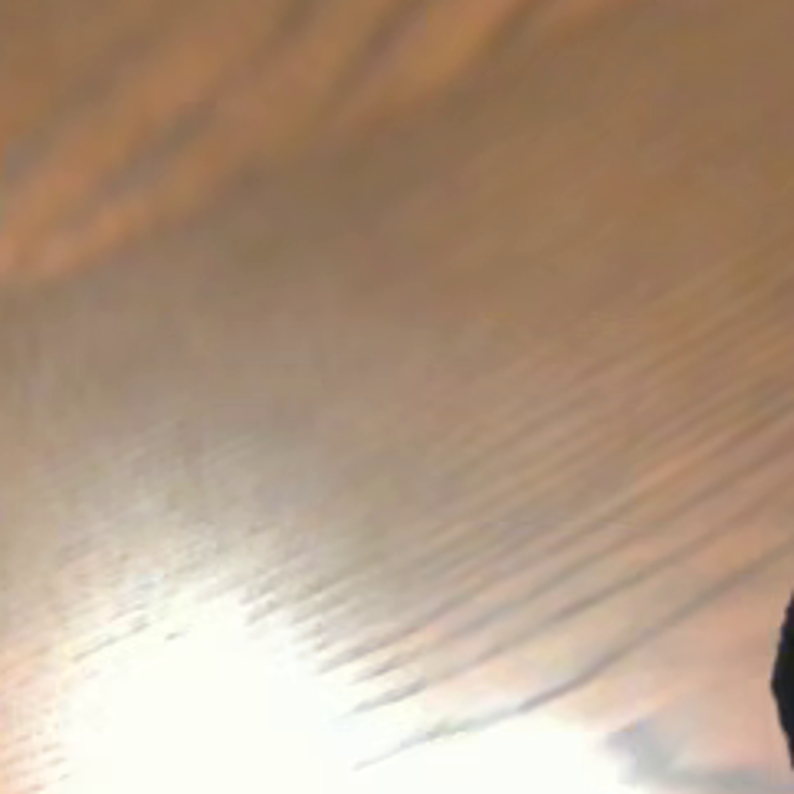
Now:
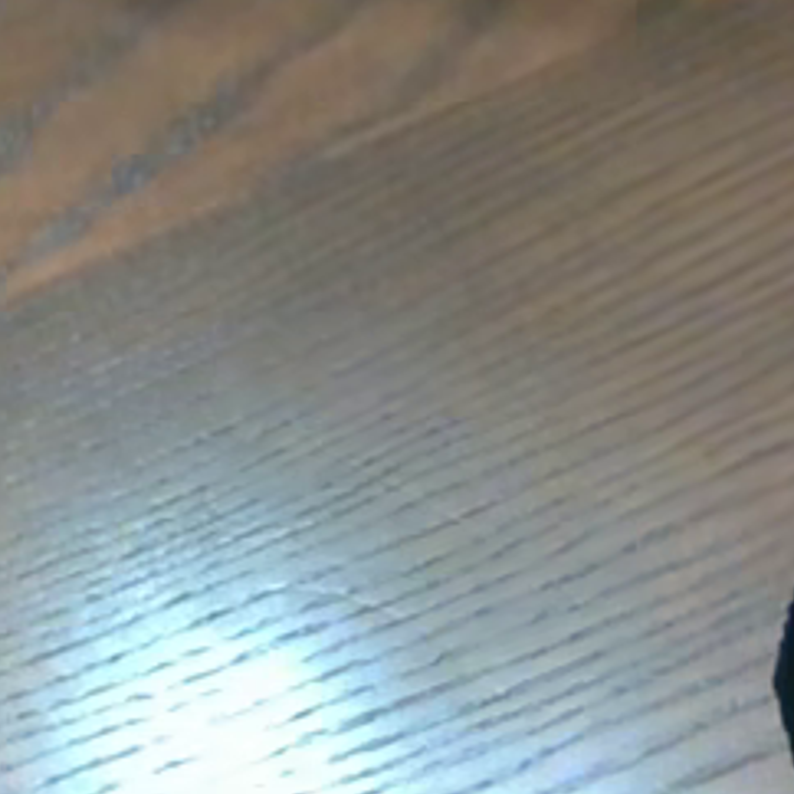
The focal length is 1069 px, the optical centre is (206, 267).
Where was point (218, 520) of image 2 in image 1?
[199, 445]
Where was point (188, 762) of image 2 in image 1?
[185, 633]
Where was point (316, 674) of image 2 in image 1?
[280, 557]
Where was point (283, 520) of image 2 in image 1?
[249, 442]
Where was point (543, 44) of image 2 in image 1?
[424, 70]
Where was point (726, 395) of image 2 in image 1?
[574, 327]
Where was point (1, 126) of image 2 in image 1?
[18, 150]
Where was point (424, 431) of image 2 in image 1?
[352, 367]
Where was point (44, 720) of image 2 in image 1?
[72, 609]
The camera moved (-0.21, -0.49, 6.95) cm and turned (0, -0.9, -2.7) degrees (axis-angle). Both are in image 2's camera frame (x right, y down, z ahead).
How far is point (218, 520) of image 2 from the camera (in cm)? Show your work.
Match in image 1: (199, 445)
Lens distortion: small
Without the rotation = (199, 445) rotated by (0, 0.9, 2.7) degrees = (207, 445)
Parallax in y = 445 - 520 = -75 px
Pixels from centre = 445 - 267 = 178 px
Depth = (focal length * move down - pixels from centre * move ahead) / parallax = (1069 * (-0.49) - 178 * 6.95) / (-75) = (-523.81 - 1237.1) / (-75) = -1760.91 / (-75) = 23.5 cm
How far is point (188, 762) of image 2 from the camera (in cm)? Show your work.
Match in image 1: (185, 633)
Lens distortion: small
Without the rotation = (185, 633) rotated by (0, 0.9, 2.7) degrees = (185, 632)
Parallax in y = 632 - 762 = -130 px
Pixels from centre = 632 - 267 = 365 px
Depth = (focal length * move down - pixels from centre * move ahead) / parallax = (1069 * (-0.49) - 365 * 6.95) / (-130) = (-523.81 - 2536.75) / (-130) = -3060.56 / (-130) = 23.5 cm
